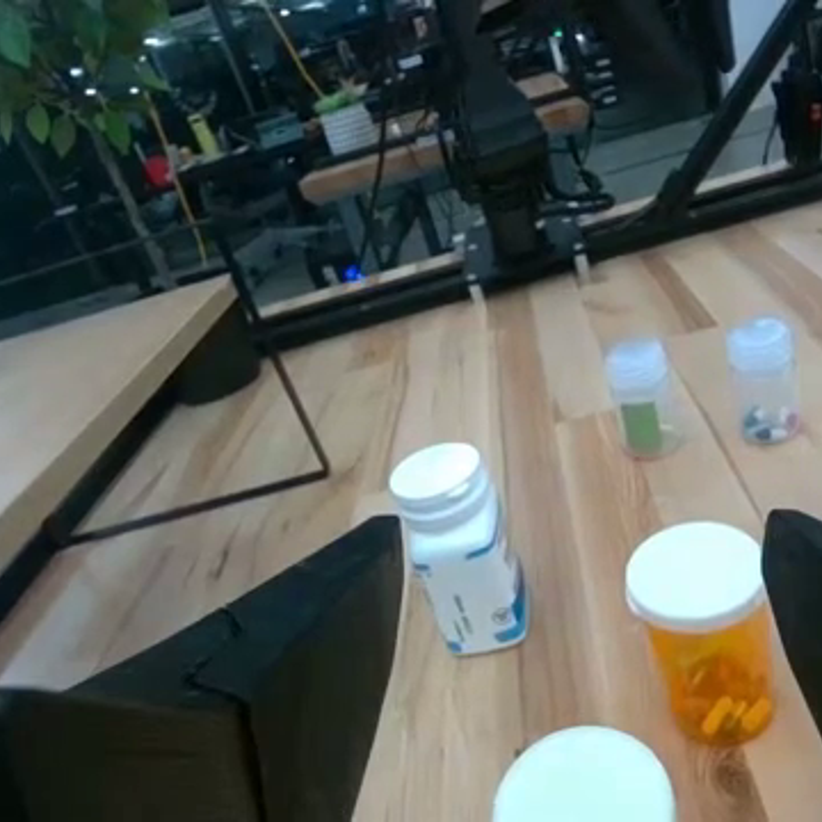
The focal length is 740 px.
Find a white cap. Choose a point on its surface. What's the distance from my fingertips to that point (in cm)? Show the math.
Where the fingertips would meet: pixel (582, 548), depth ≈ 11.0 cm
White cap: pixel (590, 777), depth ≈ 18.2 cm
Ahead = object depth − fingertip depth = 18.2 − 11.0 = 7.2 cm
Right of the fingertips ≈ 0.9 cm
Down from the fingertips ≈ 7.0 cm
Straight-line distance = √(ahead² + right² + down²) = √(7.2² + 0.9² + 7.0²) = 10.1 cm
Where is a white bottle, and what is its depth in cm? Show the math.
Location: (464, 560)
Edges: (427, 448), (494, 649)
Apparent size = √((494 − 427)² + (649 − 448)²) = 212 px
Real size ≈ 9.2 cm
Distance from the camera = focal length × real size ÷ apparent size = 740 × 9.2 ÷ 212 = 32.1 cm
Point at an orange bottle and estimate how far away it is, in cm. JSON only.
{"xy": [692, 578], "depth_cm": 23.1}
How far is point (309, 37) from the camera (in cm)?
283.2
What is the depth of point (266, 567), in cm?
42.5
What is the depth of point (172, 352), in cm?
34.7
